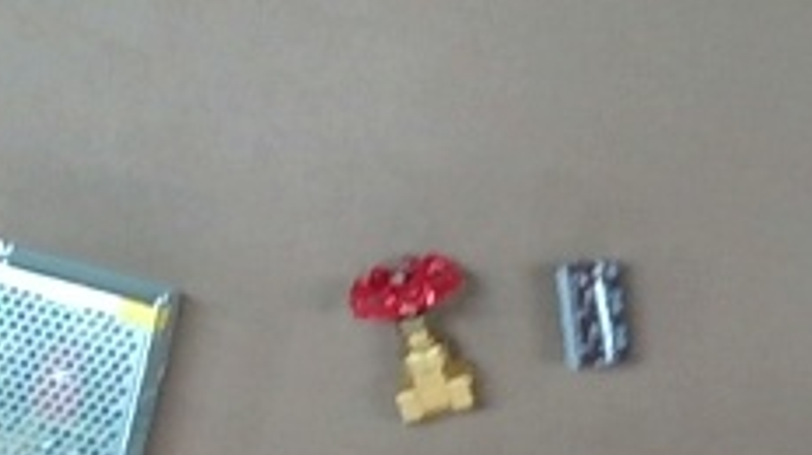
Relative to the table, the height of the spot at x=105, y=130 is 0.0 cm.
